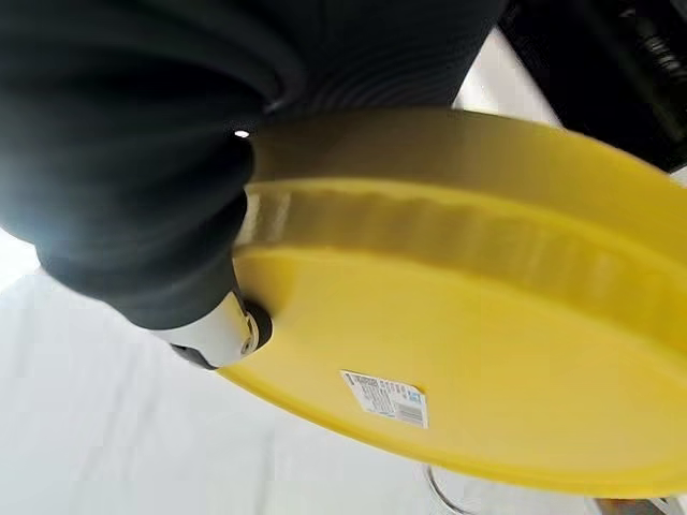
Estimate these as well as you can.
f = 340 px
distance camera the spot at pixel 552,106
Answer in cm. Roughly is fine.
33 cm

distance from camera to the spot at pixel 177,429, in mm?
695 mm

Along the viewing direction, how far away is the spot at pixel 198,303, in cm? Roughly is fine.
8 cm

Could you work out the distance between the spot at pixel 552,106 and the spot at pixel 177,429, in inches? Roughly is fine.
31 in

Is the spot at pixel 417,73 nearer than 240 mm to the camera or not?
Yes

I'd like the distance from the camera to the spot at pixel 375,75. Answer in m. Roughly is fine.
0.13 m

